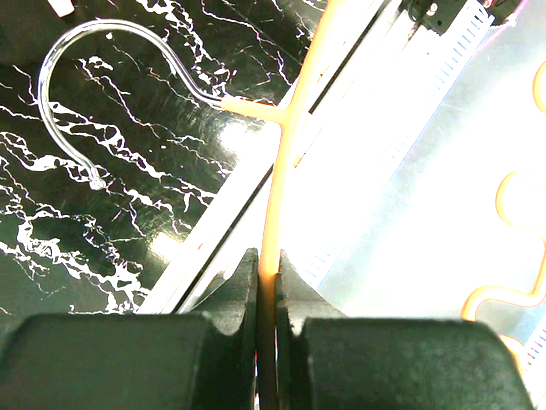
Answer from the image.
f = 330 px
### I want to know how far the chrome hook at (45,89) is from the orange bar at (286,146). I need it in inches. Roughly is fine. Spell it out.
fourteen inches

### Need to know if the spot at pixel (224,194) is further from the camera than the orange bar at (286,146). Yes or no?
yes

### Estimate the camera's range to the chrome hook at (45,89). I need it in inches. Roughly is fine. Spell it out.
fourteen inches

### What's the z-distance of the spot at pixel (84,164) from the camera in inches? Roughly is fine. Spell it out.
fourteen inches

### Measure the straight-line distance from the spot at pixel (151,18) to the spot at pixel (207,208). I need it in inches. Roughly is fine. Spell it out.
nine inches

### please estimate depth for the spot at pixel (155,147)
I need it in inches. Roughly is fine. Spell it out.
fifteen inches

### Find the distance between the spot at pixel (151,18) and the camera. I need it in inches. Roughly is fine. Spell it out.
fifteen inches

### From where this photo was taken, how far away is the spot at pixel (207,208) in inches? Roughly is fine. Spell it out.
sixteen inches

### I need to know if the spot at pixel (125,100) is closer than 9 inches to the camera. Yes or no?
no

